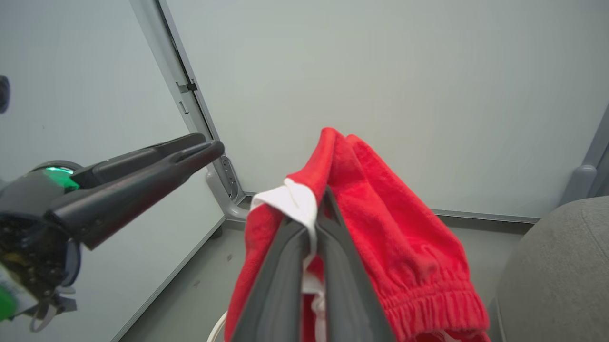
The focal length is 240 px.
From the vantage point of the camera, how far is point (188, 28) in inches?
23.73

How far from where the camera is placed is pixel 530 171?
0.501m

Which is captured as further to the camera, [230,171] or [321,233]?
[230,171]

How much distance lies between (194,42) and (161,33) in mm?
83

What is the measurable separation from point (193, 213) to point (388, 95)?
608 millimetres

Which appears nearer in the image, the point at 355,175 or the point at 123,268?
the point at 355,175

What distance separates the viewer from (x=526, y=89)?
428 millimetres

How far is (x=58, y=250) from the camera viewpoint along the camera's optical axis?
0.334 ft

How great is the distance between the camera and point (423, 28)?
0.437 m

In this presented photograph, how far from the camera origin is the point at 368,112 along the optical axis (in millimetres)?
563

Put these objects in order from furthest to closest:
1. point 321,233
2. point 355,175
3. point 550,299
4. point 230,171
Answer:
point 230,171, point 550,299, point 355,175, point 321,233

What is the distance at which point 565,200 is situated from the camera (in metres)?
0.502

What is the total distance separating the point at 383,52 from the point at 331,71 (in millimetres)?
119

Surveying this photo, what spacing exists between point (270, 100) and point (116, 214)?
1.869 feet

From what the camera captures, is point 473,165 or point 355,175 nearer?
point 355,175

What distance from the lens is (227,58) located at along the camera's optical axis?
61.4 centimetres

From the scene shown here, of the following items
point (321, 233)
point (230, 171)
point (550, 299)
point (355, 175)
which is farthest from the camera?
point (230, 171)

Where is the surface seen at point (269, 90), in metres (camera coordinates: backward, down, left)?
(-0.625, -0.215, 0.095)

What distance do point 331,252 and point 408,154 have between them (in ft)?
1.887

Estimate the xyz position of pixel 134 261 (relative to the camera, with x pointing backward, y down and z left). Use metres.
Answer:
(-0.526, 0.211, 0.394)

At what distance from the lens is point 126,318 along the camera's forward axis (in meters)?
0.511

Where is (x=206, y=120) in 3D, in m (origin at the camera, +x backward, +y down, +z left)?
(-0.758, -0.163, 0.322)

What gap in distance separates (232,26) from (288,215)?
626 millimetres
